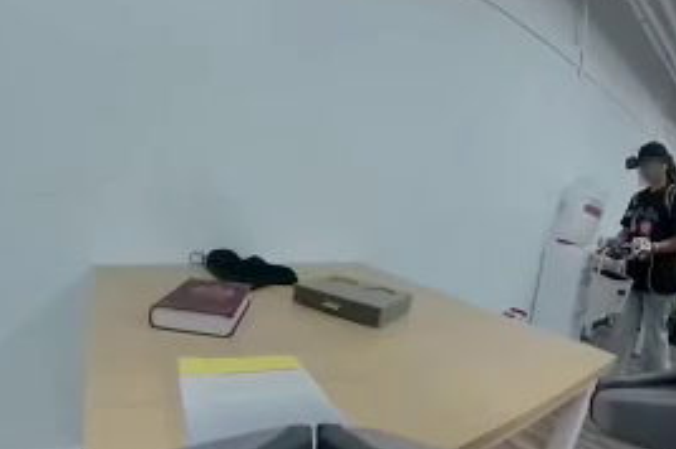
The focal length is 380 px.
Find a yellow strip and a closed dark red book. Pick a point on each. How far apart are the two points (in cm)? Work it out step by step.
Yellow strip: pixel (240, 364), depth: about 55.1 cm
Closed dark red book: pixel (200, 309), depth: about 68.4 cm
Difference in the image plane: about 11.5 cm
Depth difference = 68.4 - 55.1 = 13.3 cm
Distance = sqrt(difference in the image plane^2 + depth difference^2) = sqrt(11.5^2 + 13.3^2) = 17.6 cm
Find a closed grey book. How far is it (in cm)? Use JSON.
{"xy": [351, 303], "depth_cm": 83.2}
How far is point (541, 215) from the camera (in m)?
2.27
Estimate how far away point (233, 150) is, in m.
1.21
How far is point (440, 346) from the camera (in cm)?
72.6
